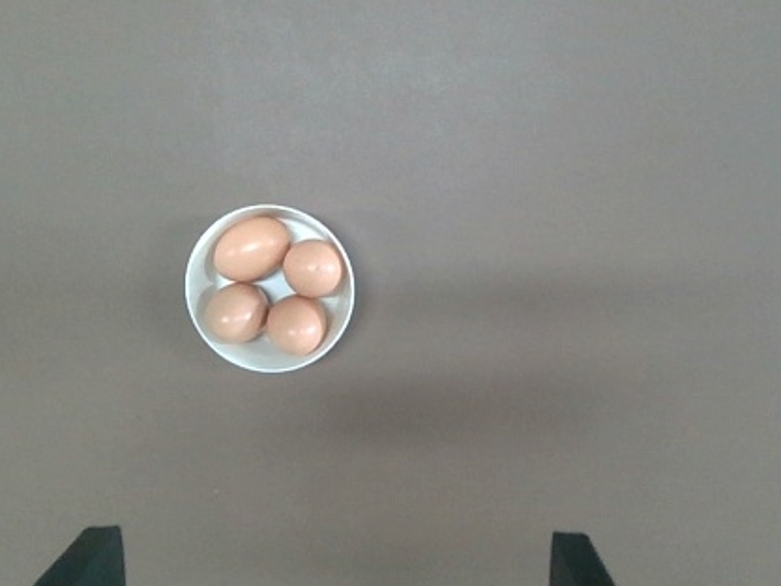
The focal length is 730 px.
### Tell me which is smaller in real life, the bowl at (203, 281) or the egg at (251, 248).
egg

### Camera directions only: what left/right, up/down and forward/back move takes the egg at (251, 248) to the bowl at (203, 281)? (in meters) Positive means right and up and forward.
-0.039, -0.024, 0.017

